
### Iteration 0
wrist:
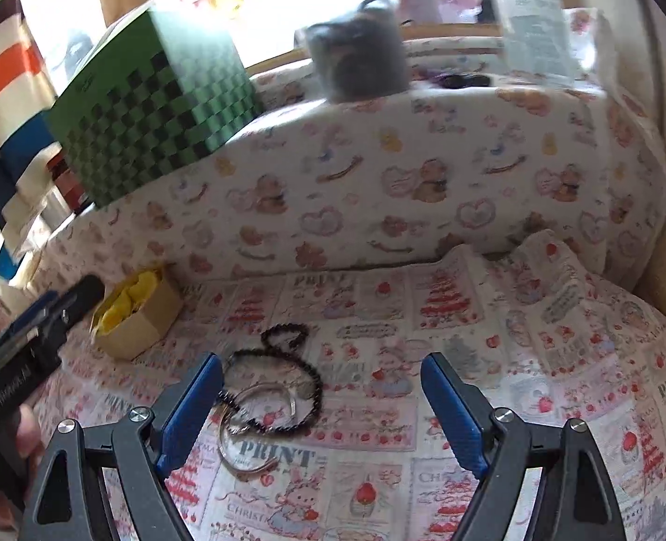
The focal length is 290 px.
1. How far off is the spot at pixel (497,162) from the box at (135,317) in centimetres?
34.5

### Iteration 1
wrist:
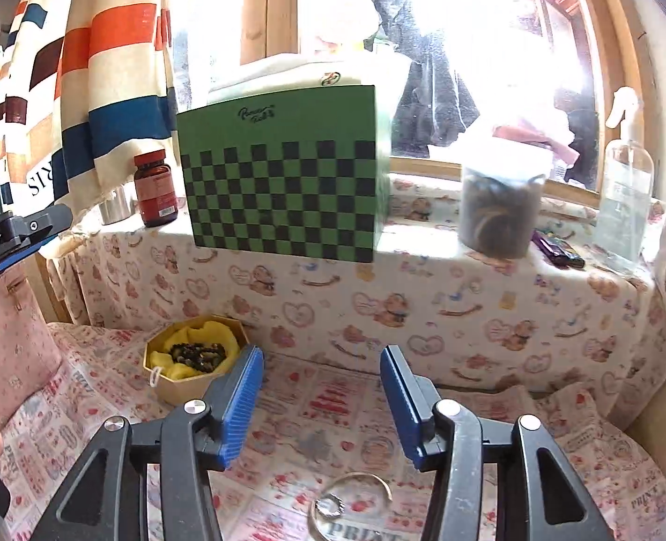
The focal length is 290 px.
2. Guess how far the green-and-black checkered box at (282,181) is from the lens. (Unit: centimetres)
20.6
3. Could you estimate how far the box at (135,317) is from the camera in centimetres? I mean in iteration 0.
22.8
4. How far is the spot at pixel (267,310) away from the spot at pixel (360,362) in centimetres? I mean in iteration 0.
10.9
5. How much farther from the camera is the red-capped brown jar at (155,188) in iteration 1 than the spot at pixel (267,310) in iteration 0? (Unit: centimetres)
5.4
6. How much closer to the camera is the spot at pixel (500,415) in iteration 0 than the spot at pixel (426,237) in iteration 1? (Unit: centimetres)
19.8
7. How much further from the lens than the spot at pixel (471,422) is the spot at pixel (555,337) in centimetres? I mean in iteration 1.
15.4
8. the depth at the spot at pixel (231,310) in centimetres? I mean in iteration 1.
32.1
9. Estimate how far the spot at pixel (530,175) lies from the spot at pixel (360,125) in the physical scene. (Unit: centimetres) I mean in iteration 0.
14.3
